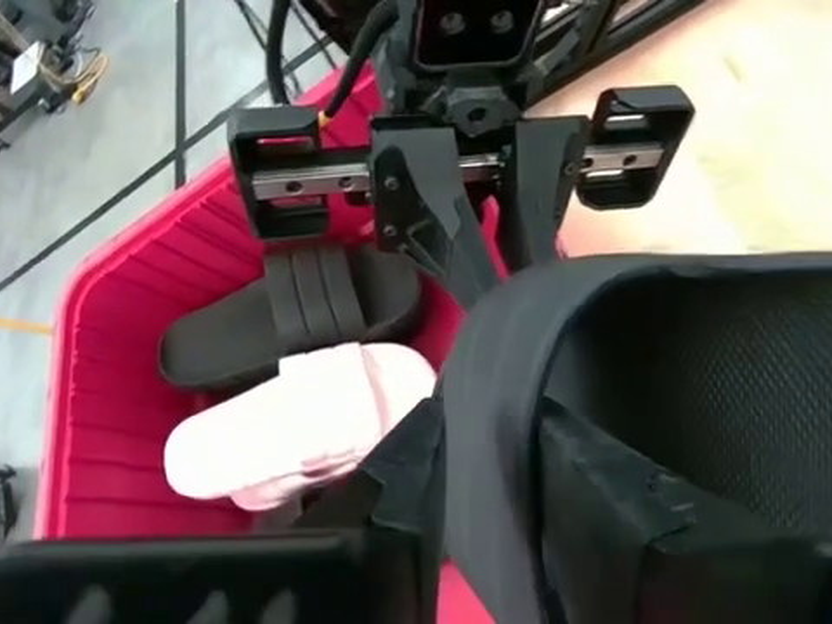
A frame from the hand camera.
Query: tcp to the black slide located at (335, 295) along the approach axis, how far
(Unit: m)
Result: 0.373 m
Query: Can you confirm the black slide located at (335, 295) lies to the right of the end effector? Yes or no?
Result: No
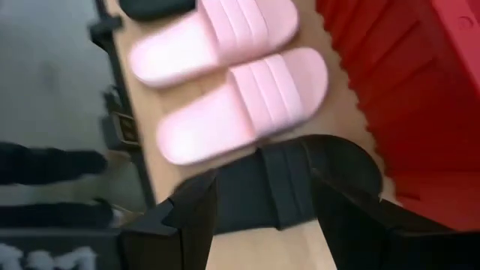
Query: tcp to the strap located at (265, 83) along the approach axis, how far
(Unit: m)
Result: 0.189 m
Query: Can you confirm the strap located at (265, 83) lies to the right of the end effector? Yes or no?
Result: Yes
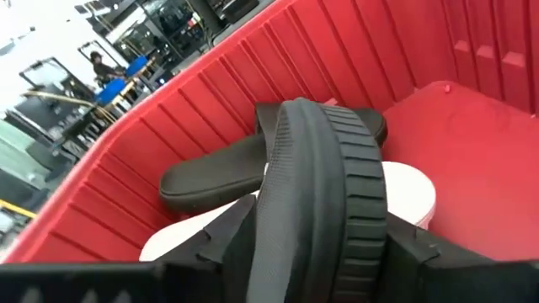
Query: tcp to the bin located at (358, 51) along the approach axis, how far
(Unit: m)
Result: 0.253 m
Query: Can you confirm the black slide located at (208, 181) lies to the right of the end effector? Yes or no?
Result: No
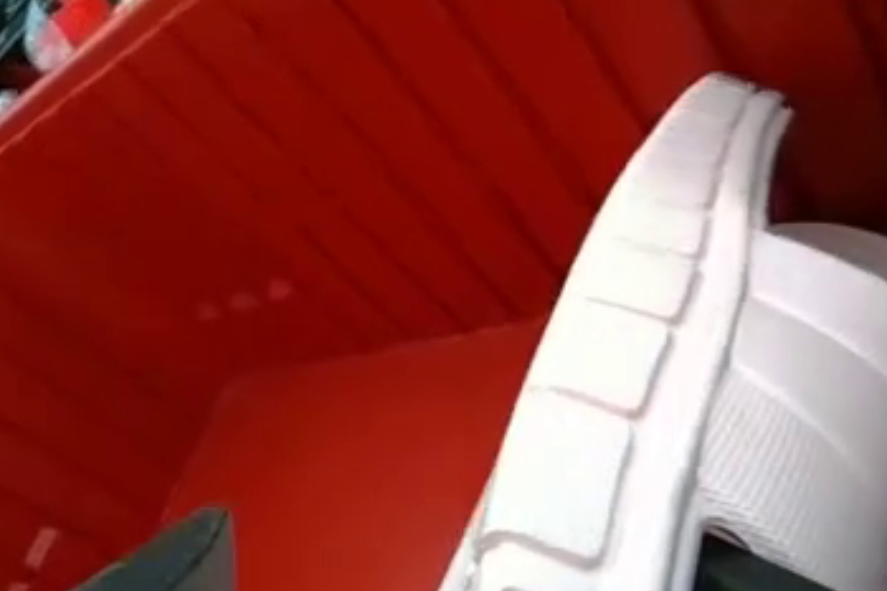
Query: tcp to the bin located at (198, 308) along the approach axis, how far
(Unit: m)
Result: 0.344 m
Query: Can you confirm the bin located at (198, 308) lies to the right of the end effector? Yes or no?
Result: No
